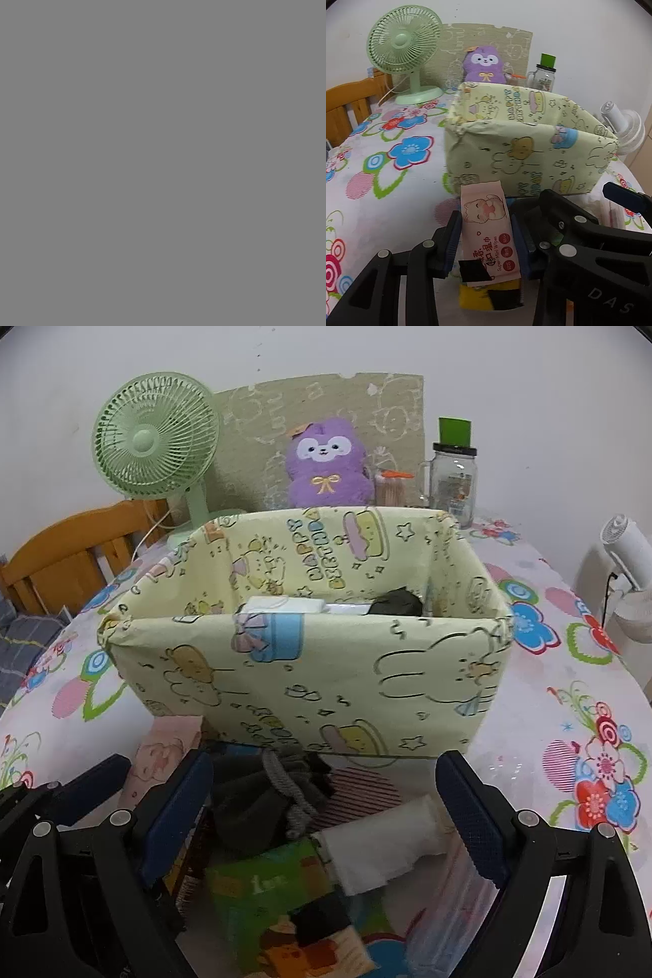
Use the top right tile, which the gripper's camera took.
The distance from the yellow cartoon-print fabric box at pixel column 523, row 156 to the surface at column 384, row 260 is 12.5 centimetres.
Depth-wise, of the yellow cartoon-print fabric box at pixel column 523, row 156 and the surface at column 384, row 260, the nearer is the surface at column 384, row 260.
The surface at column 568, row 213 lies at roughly 8.1 centimetres from the camera.
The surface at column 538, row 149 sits 12.7 centimetres from the camera.
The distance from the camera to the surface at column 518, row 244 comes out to 8.2 centimetres.
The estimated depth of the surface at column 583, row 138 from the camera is 12.4 centimetres.
